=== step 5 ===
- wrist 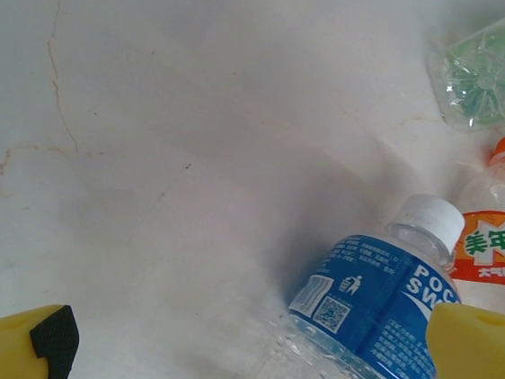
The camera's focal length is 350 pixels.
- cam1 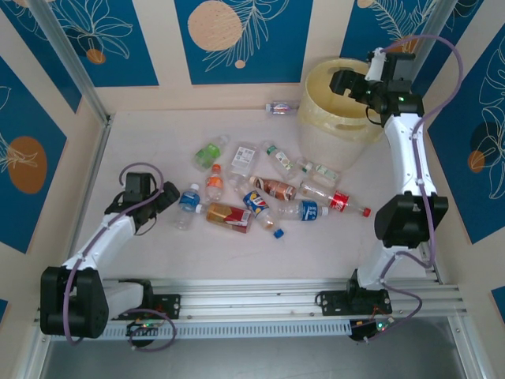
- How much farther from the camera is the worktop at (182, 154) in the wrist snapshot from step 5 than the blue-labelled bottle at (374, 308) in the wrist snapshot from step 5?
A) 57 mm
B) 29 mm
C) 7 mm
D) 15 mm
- B)
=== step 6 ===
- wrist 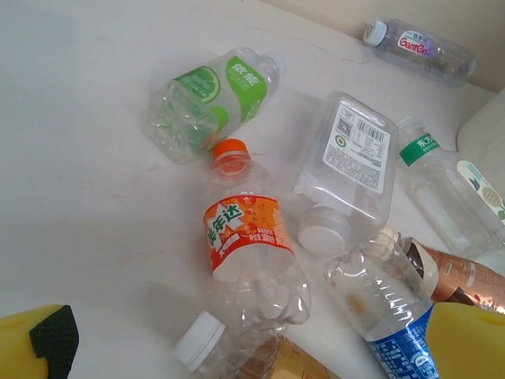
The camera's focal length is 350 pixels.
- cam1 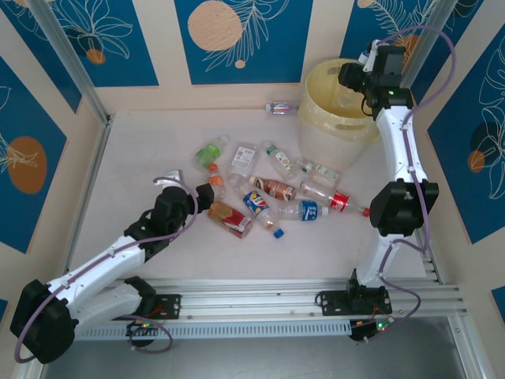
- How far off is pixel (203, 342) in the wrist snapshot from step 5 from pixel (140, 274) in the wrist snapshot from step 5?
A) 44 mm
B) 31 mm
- A)
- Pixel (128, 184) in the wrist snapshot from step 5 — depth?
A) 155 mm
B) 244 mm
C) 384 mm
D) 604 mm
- A)
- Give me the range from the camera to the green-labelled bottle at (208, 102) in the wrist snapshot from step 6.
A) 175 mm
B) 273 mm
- B)
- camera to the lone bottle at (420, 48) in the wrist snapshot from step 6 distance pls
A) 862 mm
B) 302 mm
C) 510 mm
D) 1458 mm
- C)
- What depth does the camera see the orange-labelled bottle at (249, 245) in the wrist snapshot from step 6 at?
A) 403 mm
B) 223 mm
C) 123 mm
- B)
